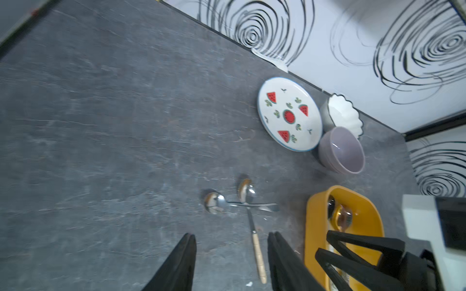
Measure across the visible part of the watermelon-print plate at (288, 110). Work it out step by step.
Physical span ≈ 20.5 cm
Edges: (267, 79), (311, 149)
Apparent span = √((311 − 267)² + (149 − 79)²) = 83 px
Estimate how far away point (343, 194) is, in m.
0.36
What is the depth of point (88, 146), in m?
0.26
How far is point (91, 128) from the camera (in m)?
0.27
